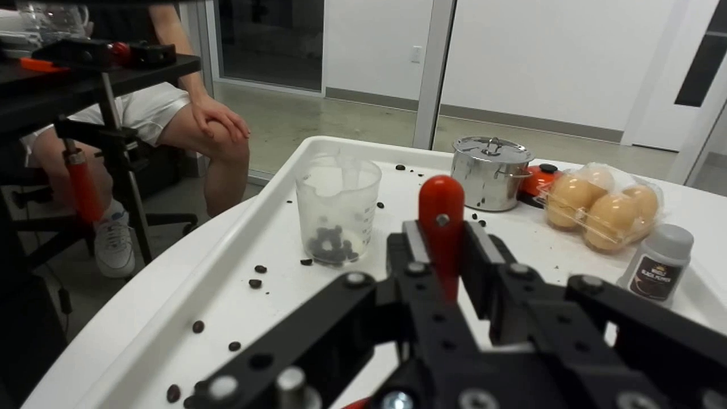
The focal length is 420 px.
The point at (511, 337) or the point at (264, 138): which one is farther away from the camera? the point at (264, 138)
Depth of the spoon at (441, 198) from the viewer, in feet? 0.5 ft
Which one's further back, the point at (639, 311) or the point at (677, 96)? the point at (677, 96)
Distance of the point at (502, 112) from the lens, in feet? 9.6 ft
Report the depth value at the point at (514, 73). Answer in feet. 9.2 ft
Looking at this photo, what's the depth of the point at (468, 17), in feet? 9.0 ft
